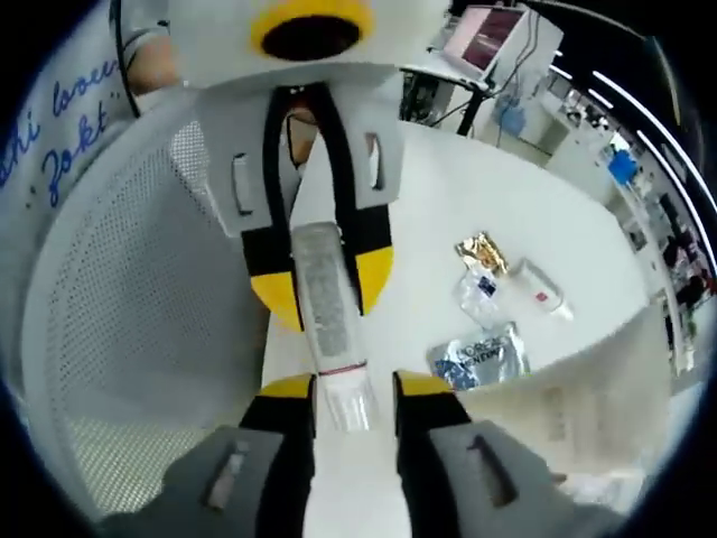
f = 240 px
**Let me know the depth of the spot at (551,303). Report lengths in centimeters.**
Around 22.0 cm

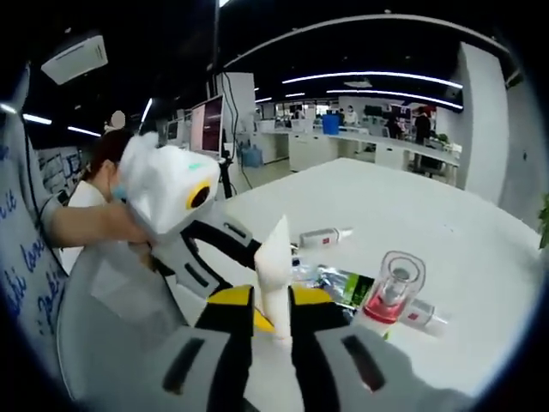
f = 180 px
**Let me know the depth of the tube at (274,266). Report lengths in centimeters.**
Around 11.6 cm

